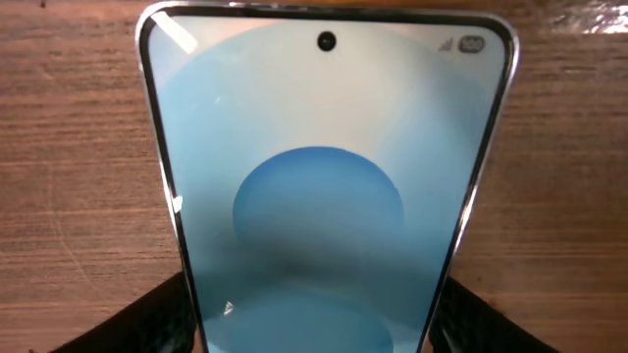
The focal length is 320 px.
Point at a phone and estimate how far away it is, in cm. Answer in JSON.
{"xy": [326, 106], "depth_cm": 6.3}
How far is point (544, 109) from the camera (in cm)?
7.1
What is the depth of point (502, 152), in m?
0.076
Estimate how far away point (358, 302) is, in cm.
8.4
